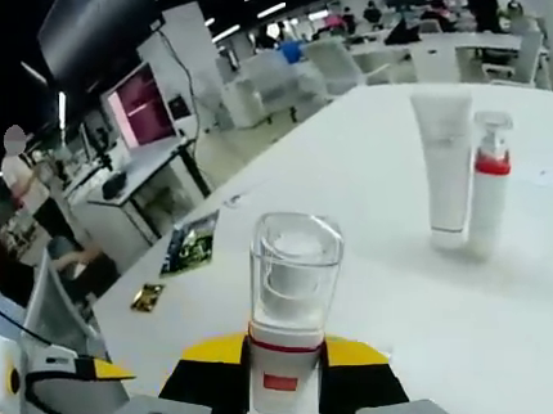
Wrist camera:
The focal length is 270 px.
lens-to-white tube at 443,163 distance: 23cm.
the tall bottle at 292,307 width across: 3cm.
camera range to the red-collared pump bottle at 486,184: 20cm.
